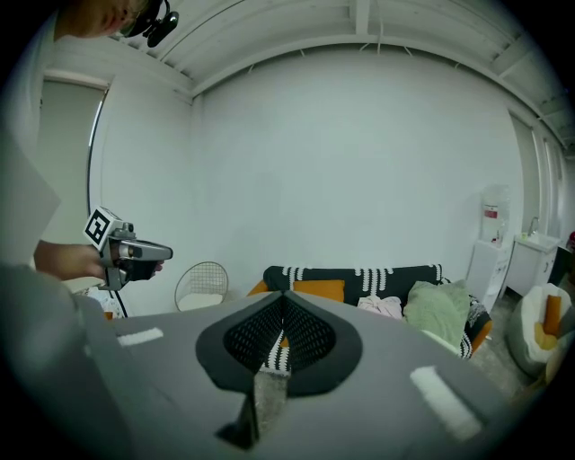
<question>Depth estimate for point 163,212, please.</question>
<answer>1002 mm</answer>
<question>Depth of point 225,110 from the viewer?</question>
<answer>1126 mm</answer>
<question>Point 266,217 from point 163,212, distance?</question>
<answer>985 mm</answer>
